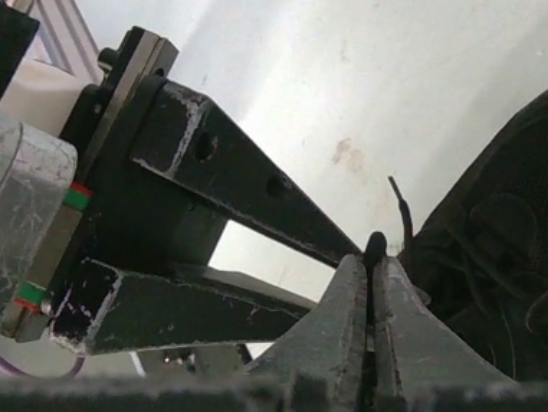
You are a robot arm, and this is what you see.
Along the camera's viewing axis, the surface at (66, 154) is 14.1cm out.
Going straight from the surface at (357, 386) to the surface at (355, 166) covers 32.1cm.
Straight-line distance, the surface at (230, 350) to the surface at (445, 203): 26.0cm.
